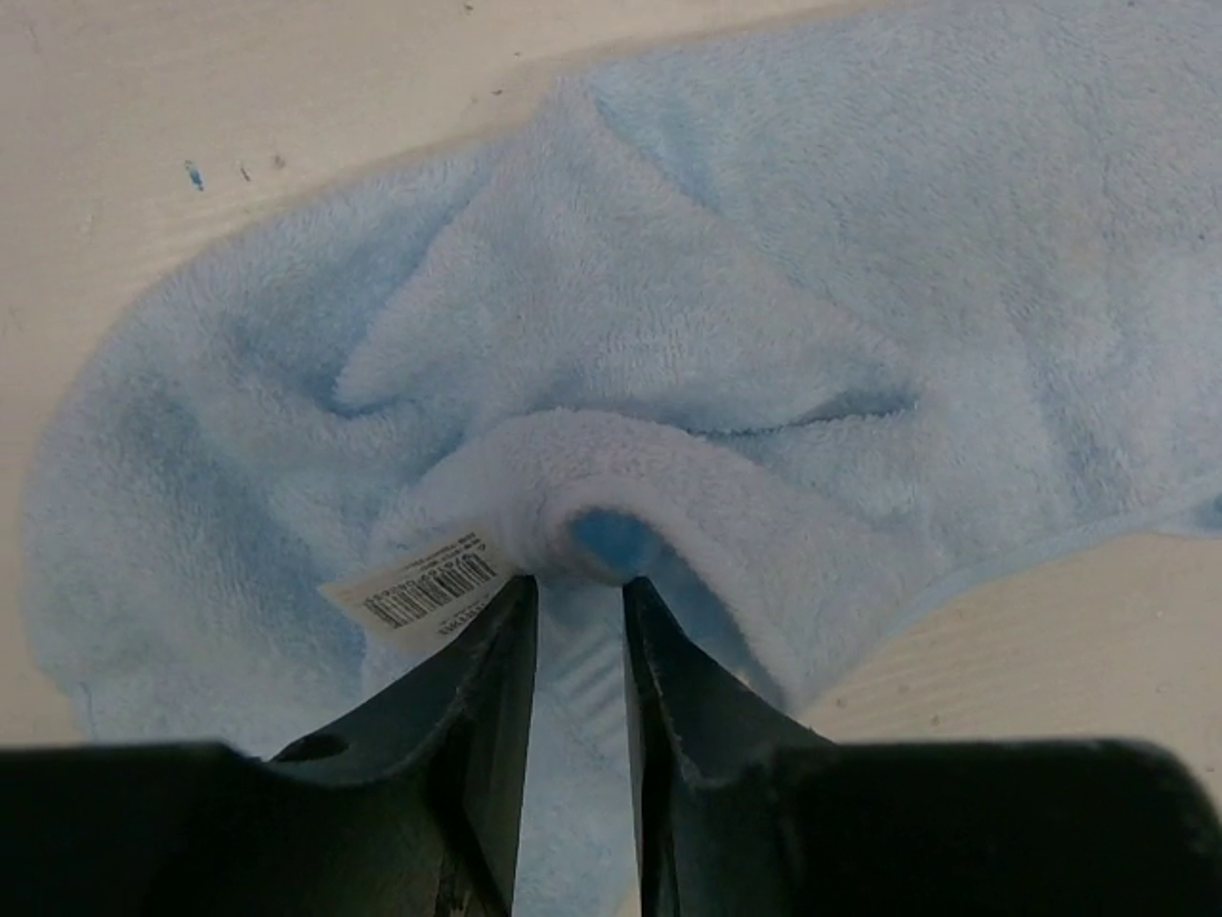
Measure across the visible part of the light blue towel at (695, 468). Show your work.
Actual span ≈ 14.3 cm
Endpoints: (533, 122), (805, 703)
Span in the image = √((805 - 533)² + (703 - 122)²) = 642 px
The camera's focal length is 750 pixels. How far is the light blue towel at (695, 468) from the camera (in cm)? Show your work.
Distance from the camera = focal length × actual span / span in the image = 750 × 14.3 / 642 = 16.7 cm
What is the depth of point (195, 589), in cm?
17.1
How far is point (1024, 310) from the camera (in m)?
0.185
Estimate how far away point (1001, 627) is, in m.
0.208
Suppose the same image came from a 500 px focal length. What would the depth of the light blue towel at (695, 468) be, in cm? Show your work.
Distance from the camera = focal length × actual span / span in the image = 500 × 14.3 / 642 = 11.1 cm
